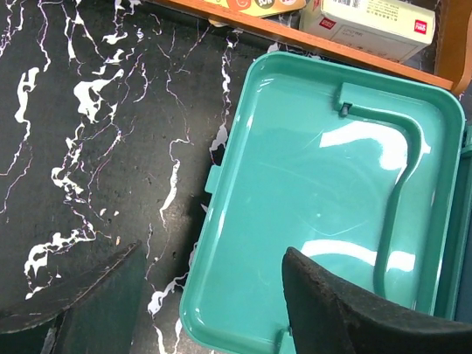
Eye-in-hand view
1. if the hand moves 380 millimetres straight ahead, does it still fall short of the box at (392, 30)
Nope.
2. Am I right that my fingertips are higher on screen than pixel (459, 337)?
Yep.
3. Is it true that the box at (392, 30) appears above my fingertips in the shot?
Yep.
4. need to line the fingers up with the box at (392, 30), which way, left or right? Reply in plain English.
Confirmed: right.
